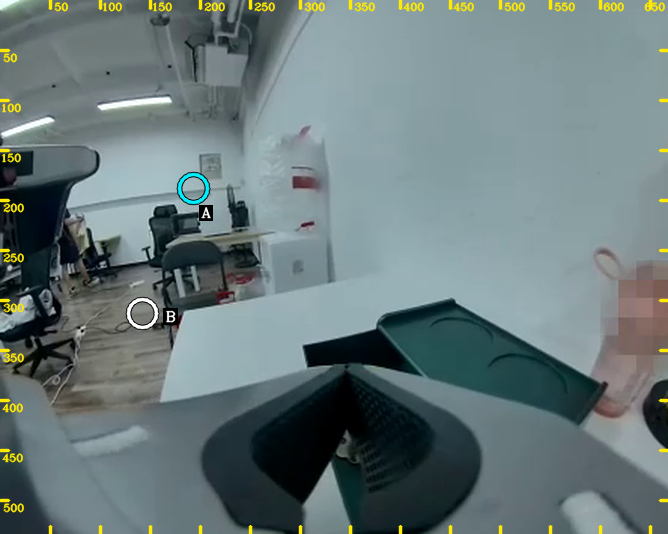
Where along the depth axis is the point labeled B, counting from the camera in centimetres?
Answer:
225 cm.
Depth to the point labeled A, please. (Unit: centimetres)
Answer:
469 cm.
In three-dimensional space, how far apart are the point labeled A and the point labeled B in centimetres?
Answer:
354 cm.
